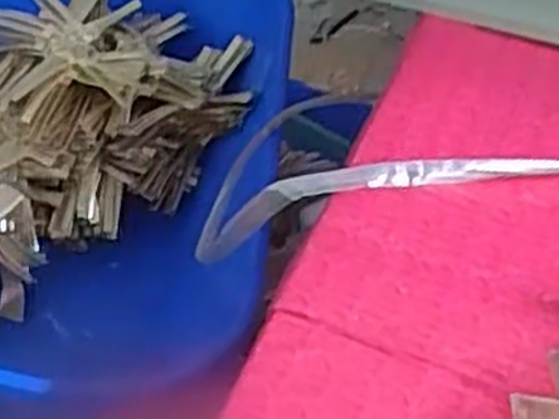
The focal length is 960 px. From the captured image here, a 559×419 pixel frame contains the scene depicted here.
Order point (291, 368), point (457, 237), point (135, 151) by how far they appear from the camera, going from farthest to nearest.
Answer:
point (135, 151) → point (457, 237) → point (291, 368)

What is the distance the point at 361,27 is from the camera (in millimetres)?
2175

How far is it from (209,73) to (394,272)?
1.631 feet

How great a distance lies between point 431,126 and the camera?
0.554 meters

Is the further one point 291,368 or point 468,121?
point 468,121

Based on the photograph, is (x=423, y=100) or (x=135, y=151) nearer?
(x=423, y=100)

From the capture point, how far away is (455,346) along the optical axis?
1.408 feet

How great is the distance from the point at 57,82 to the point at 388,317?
1.663 ft

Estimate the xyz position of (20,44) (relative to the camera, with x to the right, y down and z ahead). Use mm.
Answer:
(-254, -163, 914)

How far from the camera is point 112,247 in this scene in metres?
0.866

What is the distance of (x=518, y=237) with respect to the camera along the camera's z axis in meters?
0.491

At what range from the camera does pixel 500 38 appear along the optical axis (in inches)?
24.51

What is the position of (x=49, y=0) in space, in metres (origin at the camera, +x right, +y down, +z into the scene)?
(-0.222, -0.204, 0.904)

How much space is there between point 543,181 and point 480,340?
4.91 inches

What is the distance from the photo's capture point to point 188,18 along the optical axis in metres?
0.979

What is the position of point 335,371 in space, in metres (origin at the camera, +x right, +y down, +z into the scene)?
(0.021, 0.067, 0.413)

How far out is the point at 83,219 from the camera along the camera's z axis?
852 mm

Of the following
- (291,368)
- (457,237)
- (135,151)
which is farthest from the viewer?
(135,151)

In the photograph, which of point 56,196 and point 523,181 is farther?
point 56,196

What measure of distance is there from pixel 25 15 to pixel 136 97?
0.162 m

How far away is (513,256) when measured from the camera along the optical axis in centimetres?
47.9

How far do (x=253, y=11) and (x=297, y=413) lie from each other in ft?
2.176

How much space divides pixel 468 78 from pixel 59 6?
476 mm
